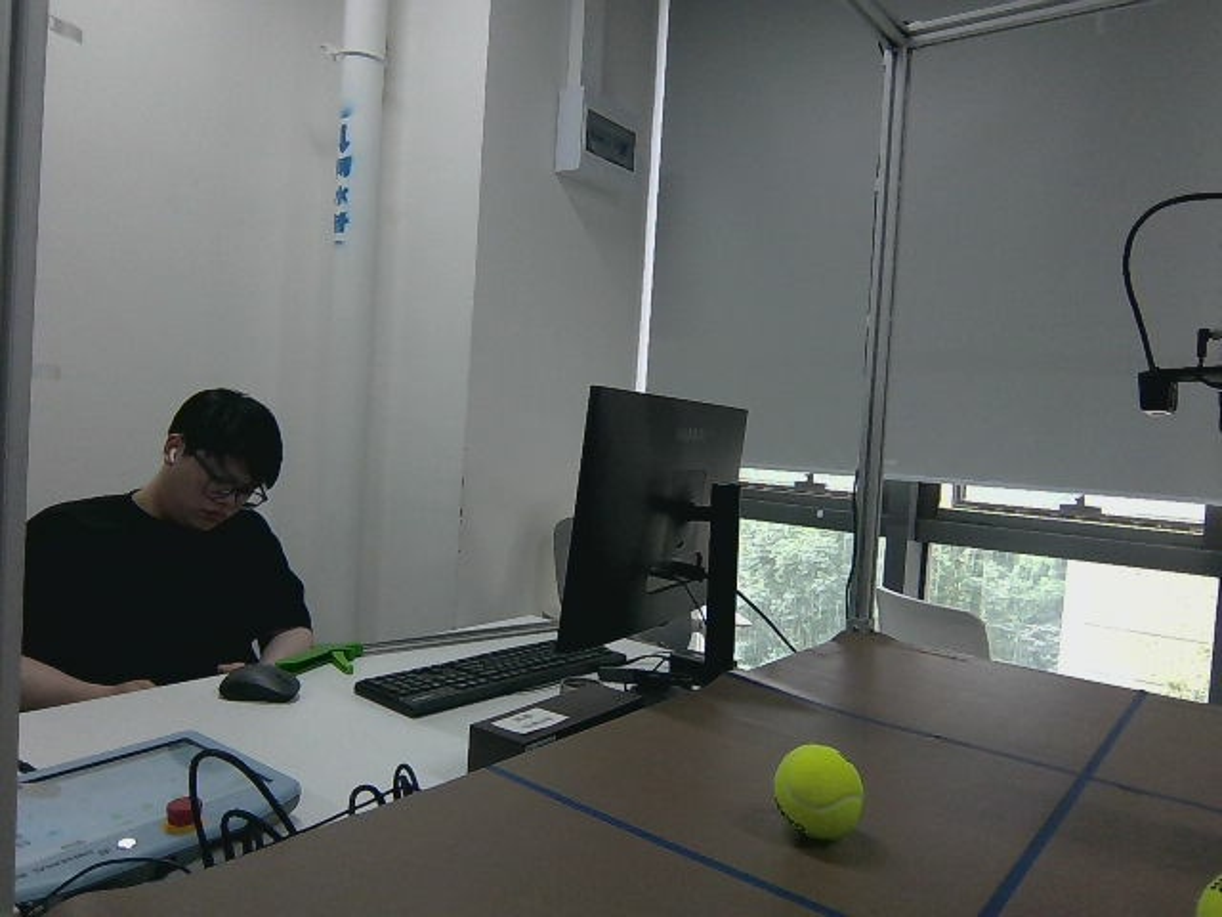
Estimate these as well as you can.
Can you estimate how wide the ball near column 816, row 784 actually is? roughly 7 cm
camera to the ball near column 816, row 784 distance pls Maybe 66 cm.
